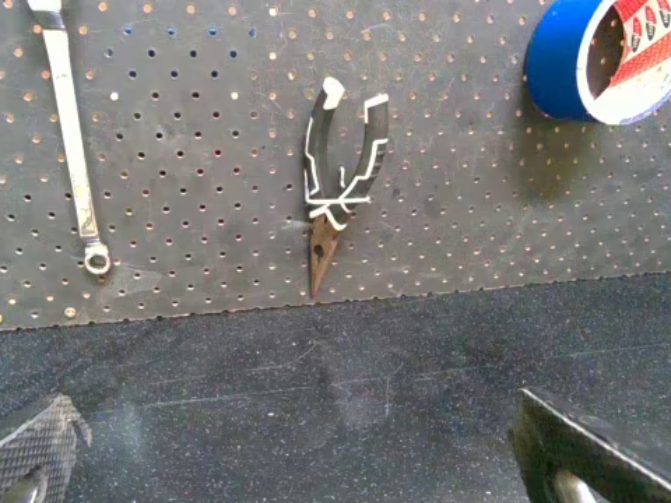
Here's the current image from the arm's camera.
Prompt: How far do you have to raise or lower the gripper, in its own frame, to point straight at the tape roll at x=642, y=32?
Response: 0.071 metres up

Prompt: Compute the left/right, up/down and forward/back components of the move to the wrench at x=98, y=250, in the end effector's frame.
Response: 0.148 metres left, 0.071 metres down and 0.214 metres forward

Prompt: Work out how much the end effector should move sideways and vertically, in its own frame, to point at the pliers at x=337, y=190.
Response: 0.024 metres right and 0.037 metres down

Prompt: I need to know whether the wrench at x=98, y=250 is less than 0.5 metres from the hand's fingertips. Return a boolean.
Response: True

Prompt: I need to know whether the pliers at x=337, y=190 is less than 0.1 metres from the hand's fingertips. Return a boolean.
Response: False

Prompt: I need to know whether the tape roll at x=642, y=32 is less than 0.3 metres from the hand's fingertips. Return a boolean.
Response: False

